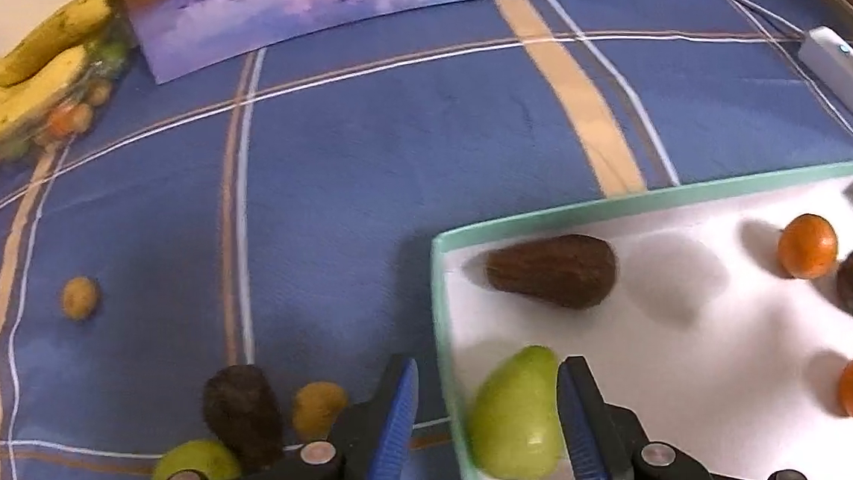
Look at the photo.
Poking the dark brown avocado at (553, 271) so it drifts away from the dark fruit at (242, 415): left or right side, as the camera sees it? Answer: left
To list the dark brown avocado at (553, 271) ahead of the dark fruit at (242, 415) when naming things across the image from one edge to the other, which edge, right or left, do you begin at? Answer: right
